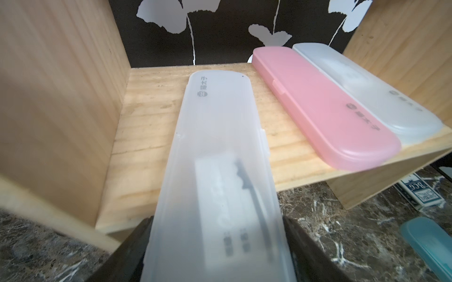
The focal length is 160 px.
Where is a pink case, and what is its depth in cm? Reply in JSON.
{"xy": [353, 143], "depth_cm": 13.5}
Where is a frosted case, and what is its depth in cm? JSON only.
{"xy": [408, 119], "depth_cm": 16.2}
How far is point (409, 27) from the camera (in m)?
0.210
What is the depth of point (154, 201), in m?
0.111
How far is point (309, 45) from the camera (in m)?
0.279
